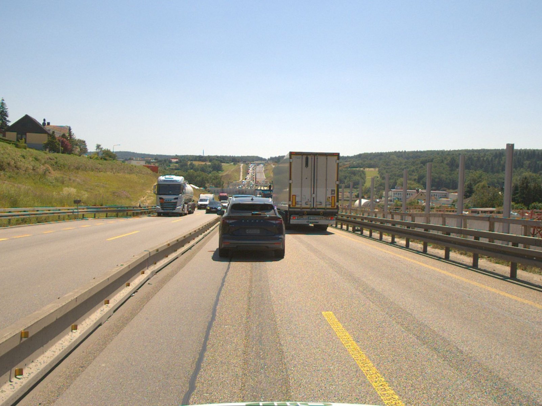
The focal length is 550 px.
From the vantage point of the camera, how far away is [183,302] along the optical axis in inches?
325

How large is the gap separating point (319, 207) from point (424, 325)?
21.0 meters

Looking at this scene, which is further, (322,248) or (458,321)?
(322,248)

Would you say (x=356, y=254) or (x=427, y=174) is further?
(x=427, y=174)

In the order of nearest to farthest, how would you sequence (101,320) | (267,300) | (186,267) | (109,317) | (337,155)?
(101,320)
(109,317)
(267,300)
(186,267)
(337,155)

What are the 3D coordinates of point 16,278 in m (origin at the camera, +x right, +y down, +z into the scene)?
(-5.01, 1.41, 10.67)

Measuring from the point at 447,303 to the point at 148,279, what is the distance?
532 centimetres

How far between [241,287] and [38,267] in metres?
5.44

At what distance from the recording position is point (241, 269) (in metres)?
12.4

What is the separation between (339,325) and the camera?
6821mm

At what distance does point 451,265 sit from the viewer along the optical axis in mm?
14079

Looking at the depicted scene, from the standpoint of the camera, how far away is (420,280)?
11.1m

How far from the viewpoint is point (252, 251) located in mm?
14288

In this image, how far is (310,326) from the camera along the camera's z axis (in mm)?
6774

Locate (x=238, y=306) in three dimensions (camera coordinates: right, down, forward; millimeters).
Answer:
(-480, 1447, 8047)

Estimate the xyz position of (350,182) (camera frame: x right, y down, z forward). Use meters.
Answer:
(8.36, -2.05, 57.56)

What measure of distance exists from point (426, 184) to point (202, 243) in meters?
17.5

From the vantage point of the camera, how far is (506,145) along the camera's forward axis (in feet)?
73.6

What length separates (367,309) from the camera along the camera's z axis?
804 cm

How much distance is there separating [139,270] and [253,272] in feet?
9.22

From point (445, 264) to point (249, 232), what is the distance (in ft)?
17.0

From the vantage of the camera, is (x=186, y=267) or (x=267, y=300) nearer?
(x=267, y=300)

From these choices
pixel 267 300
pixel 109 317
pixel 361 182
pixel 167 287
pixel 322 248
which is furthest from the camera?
pixel 361 182
